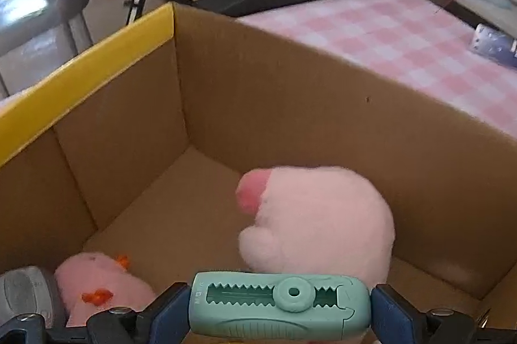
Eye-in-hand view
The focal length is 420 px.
With pixel columns counted from the left edge, is the centre column minus the large pink plush at (95, 281)'s column positive or negative?
positive
Would the left-right distance between the mint-green toothed clip at (230, 304) and the large pink plush at (95, 281) start shrinking if the mint-green toothed clip at (230, 304) rolled toward the right of the picture?
no
